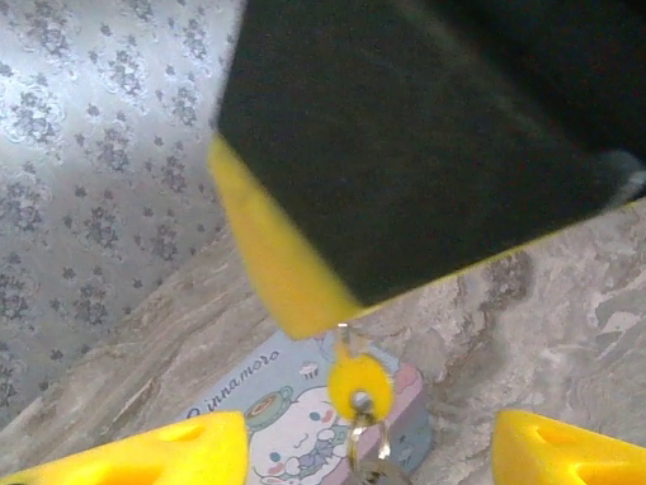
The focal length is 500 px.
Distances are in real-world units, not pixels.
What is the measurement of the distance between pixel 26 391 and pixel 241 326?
8.84 inches

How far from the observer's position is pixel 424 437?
0.34m

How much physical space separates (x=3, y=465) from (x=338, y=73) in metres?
0.54

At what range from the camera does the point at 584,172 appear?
0.154ft

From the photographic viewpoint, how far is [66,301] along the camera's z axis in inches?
21.53

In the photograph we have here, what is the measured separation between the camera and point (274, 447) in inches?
12.20

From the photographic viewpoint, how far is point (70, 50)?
52.7 centimetres

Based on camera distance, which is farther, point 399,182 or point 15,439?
point 15,439

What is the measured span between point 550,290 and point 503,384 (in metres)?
0.12

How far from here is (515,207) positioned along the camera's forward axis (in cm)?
5.1

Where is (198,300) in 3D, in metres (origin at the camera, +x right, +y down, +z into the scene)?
(-0.142, 0.066, 0.583)

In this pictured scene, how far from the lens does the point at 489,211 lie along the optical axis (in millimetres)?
53

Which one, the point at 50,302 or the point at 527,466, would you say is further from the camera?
the point at 50,302

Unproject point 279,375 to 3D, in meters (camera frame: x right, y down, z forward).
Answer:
(-0.030, 0.094, 0.356)

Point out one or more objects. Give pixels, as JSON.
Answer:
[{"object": "yellow tag", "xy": [358, 386]}]

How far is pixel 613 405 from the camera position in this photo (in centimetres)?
34.6

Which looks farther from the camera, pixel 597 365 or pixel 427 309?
pixel 427 309

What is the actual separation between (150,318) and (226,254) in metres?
0.12
